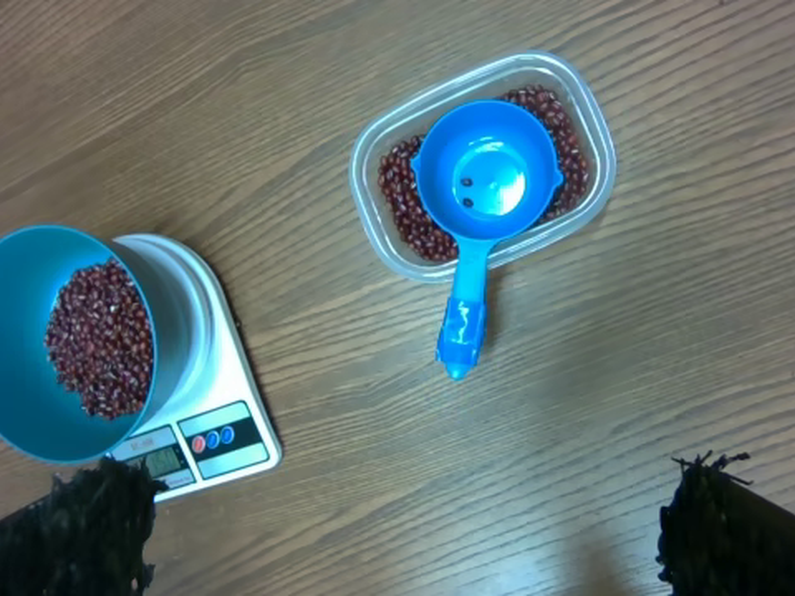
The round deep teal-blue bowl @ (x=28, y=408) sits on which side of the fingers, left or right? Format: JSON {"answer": "left"}
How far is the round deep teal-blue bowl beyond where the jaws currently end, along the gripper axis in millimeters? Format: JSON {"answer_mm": 261}
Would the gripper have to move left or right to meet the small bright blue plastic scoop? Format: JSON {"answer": "right"}
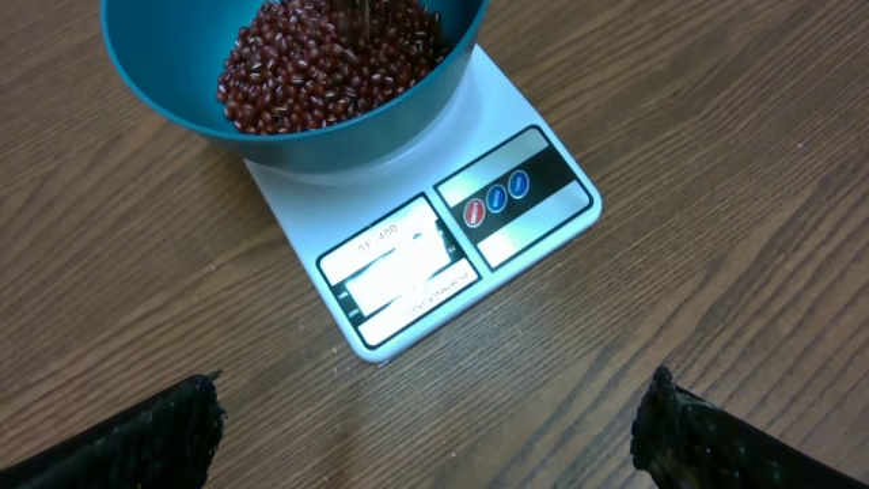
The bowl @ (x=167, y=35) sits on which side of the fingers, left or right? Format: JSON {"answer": "left"}
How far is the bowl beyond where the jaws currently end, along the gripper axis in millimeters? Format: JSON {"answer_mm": 164}
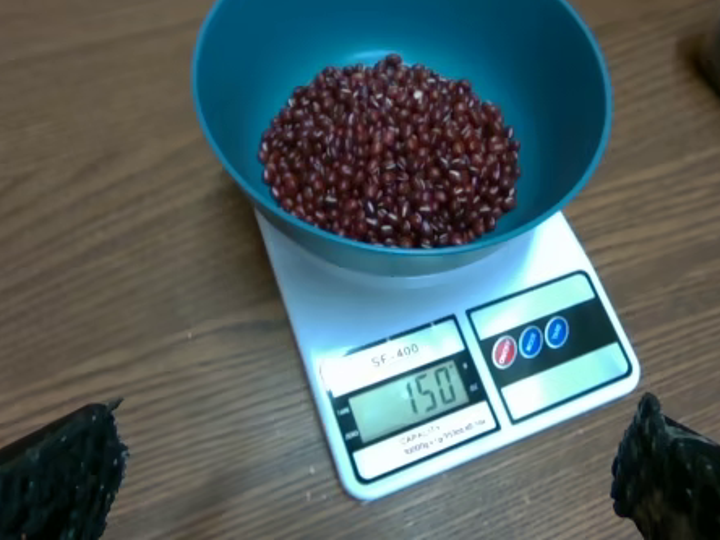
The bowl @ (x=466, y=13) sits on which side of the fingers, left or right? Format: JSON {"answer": "right"}
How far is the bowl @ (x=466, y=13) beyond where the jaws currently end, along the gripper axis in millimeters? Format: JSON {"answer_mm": 219}
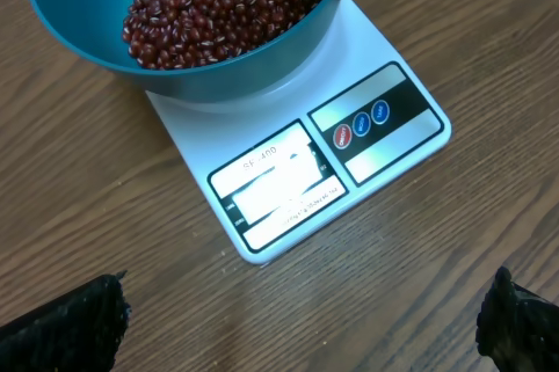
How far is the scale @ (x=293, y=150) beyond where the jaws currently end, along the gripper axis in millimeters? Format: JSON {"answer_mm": 141}
